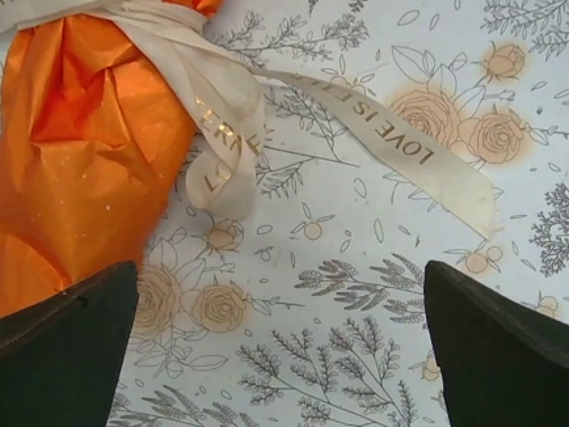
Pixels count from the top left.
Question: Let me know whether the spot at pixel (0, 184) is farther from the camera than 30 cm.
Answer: No.

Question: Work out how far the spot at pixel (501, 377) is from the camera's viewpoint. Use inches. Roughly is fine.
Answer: Approx. 4 in.

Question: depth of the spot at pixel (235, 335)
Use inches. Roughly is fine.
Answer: Approx. 11 in.

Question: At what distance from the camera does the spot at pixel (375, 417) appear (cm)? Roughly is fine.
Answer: Approx. 28 cm.

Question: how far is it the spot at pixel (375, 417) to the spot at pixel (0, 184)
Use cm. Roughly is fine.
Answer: Approx. 22 cm.

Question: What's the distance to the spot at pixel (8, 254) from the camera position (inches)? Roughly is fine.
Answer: Approx. 9 in.

